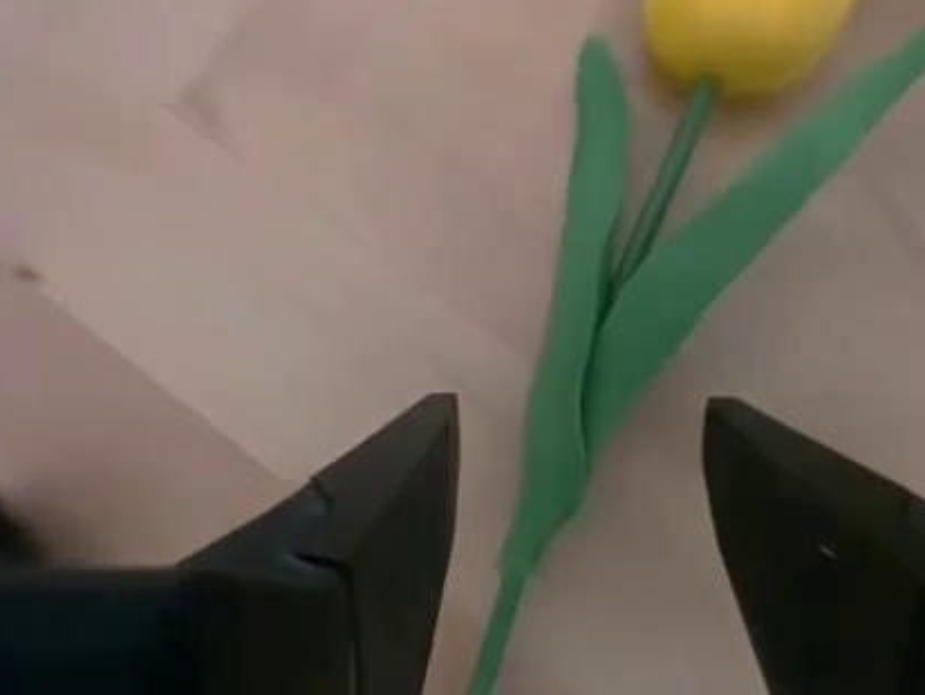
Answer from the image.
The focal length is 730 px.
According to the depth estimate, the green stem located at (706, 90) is 5.3in from the camera.
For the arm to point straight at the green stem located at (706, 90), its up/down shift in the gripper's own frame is 1.7in up.
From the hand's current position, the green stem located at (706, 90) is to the right.
